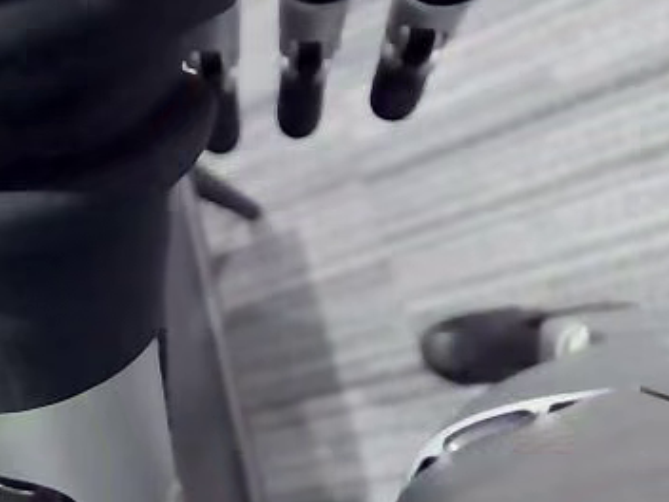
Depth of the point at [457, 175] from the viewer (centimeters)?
60.7

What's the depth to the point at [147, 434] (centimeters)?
8.0

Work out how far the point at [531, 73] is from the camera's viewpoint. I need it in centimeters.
59.1

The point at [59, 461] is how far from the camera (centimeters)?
6.9

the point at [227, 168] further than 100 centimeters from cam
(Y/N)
N

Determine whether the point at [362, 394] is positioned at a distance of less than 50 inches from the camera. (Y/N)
Y

